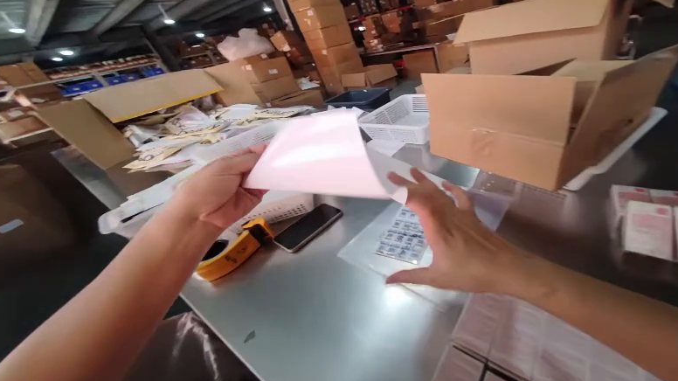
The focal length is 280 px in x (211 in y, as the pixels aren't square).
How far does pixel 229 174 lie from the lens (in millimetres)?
258

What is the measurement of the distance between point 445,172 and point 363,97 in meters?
1.542

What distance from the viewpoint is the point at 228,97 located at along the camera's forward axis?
2.027 metres

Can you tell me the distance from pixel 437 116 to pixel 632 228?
0.387m

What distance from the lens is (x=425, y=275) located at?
284 mm

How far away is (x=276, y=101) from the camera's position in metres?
4.346

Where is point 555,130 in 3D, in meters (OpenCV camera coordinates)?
(0.303, -0.106, 0.342)

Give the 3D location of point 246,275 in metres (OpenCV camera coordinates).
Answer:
(-0.212, 0.252, 0.756)

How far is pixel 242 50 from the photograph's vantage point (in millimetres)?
4232

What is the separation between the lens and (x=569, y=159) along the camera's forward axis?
14.81 inches

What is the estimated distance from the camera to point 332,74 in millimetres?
4160

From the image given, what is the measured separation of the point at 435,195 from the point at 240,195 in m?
0.191

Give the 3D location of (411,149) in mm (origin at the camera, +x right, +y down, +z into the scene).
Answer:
(257, -190, 941)

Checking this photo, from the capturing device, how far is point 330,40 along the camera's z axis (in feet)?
12.234

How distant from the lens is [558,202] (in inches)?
23.49
